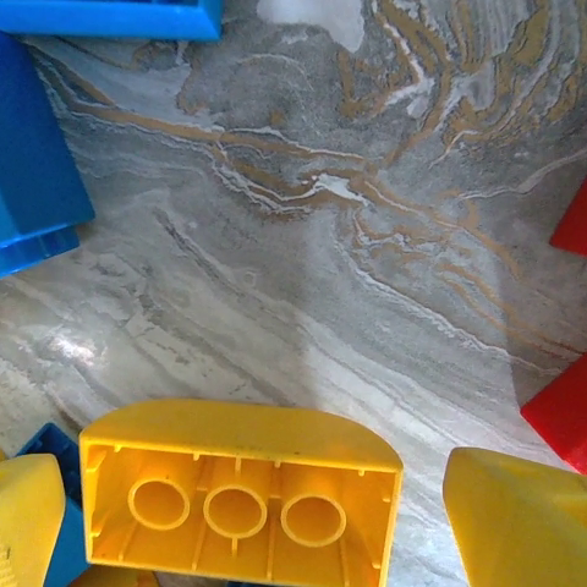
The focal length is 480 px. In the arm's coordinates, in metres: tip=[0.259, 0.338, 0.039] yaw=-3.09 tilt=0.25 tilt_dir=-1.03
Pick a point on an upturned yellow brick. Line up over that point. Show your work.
Upturned yellow brick: at (241, 491)
Spot straight below the gripper: (256, 464)
Offset right in the picture: about -0.005 m
Offset up in the picture: about -0.010 m
Picture right, in the arm's axes = (cos(yaw), sin(yaw)) = (cos(-3.09), sin(-3.09)) = (-0.999, -0.052)
Picture up, in the arm's axes = (-sin(yaw), cos(yaw)) = (0.052, -0.999)
Move = offset right * picture right + offset up * picture up = -0.005 * (-0.999, -0.052) + (-0.010) * (0.052, -0.999) = (0.004, 0.010) m
Goal = tip + move = (0.259, 0.338) + (0.004, 0.010) = (0.263, 0.348) m
Distance to move = sqrt(0.004^2 + 0.010^2) = 0.011 m
Lined up already (within 0.02 m)? 0.011 < 0.02, so yes
